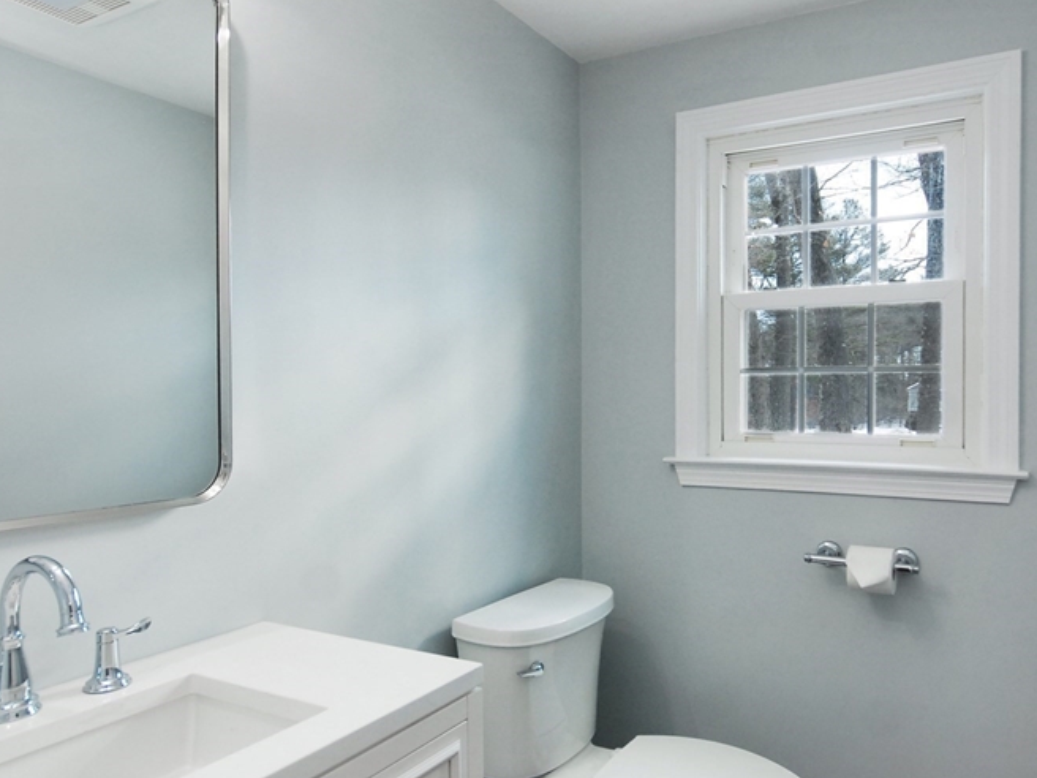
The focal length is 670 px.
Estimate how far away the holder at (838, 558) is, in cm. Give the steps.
Edge pixels: (805, 553), (920, 563)
True size ≈ 29.4 cm
Apparent size = √((920 - 805)² + (563 - 553)²) = 115 px
Distance = focal length · true size / apparent size = 670 · 29.4 / 115 = 171.3 cm
